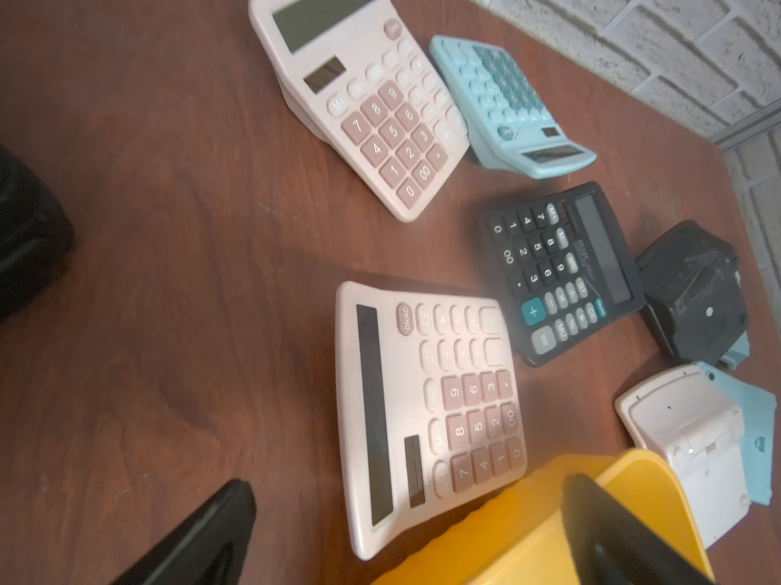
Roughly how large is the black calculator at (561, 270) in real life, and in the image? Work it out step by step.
Physical span ≈ 12.1 cm
Endpoints: (537, 198), (585, 338)
Span in pixels = √((585 − 537)² + (338 − 198)²) = 148 px
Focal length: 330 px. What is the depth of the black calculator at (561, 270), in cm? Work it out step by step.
Depth = focal length × physical span ÷ span in pixels = 330 × 12.1 ÷ 148 = 27.0 cm
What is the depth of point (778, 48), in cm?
47.5
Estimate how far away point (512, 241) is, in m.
0.27
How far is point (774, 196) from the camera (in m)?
0.60
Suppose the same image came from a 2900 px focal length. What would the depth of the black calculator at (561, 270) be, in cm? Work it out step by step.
Depth = focal length × physical span ÷ span in pixels = 2900 × 12.1 ÷ 148 = 237.1 cm
